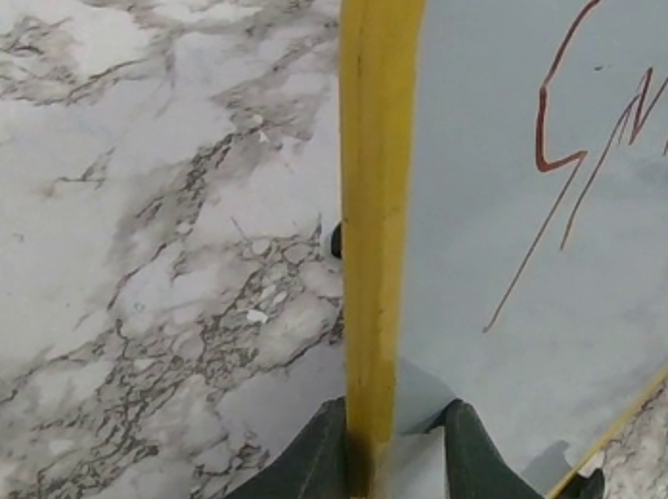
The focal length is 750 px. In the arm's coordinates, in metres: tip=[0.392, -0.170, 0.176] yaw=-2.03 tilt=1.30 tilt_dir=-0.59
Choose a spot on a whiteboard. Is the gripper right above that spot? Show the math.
Whiteboard: at (663, 41)
Where the gripper would land: (399, 421)
Error right in the picture ≈ 0.023 m
Error up in the picture ≈ 0.054 m
Picture right, in the arm's axes = (cos(yaw), sin(yaw)) = (cos(-2.03), sin(-2.03)) = (-0.443, -0.896)
Picture up, in the arm's axes = (-sin(yaw), cos(yaw)) = (0.896, -0.443)
Move = error right × picture right + error up × picture up = 0.023 × (-0.443, -0.896) + 0.054 × (0.896, -0.443) = (0.038, -0.045) m
New position = tip + move = (0.392, -0.170) + (0.038, -0.045) = (0.430, -0.215) m
Length of the move = √(0.038² + (-0.045)²) = 0.059 m
Lined up (within 0.02 m)? 0.059 ≥ 0.02, so no
